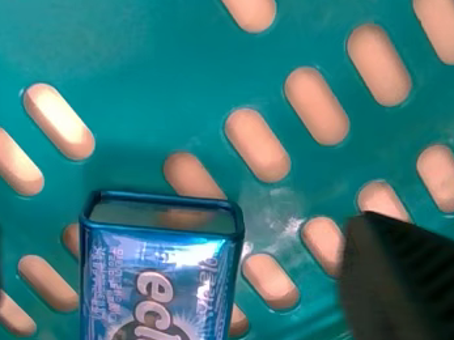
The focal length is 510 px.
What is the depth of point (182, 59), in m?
0.13
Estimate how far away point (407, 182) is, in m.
0.14
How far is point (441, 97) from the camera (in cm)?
13.1
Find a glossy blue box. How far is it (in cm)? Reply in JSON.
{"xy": [158, 253], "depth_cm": 12.6}
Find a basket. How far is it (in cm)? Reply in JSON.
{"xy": [313, 50], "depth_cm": 12.6}
